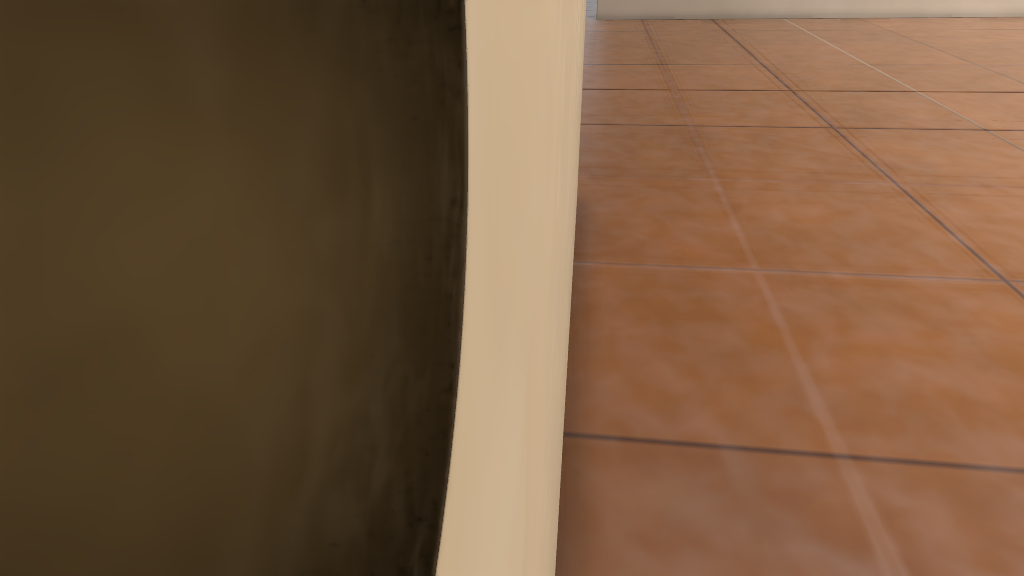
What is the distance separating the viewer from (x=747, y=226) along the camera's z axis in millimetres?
814

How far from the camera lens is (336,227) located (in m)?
0.145

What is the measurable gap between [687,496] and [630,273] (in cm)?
33.4

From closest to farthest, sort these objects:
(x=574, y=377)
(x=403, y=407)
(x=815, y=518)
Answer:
(x=403, y=407) → (x=815, y=518) → (x=574, y=377)

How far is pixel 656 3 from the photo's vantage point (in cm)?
237.3

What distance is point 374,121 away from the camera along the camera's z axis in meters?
0.168

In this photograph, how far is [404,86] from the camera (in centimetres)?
19.4

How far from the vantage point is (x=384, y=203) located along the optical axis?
0.591 ft

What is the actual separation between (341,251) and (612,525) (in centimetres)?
35.7

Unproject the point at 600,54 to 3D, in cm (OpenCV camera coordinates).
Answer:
(30.0, -79.1, 184.1)

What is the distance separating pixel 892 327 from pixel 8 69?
736 mm

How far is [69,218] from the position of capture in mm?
69

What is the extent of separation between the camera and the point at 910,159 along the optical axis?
1.014m

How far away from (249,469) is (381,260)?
0.084m

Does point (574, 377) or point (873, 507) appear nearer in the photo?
point (873, 507)

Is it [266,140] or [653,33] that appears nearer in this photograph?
[266,140]

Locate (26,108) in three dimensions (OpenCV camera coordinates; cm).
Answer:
(-5.6, -2.1, 6.3)

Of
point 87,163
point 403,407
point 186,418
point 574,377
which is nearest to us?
point 87,163

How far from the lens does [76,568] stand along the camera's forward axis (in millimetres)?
72

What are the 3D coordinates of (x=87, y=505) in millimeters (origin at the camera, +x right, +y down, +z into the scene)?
(-57, 29, 74)

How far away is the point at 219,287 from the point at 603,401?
46.6 cm

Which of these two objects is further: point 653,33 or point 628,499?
point 653,33

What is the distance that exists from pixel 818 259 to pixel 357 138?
0.736m
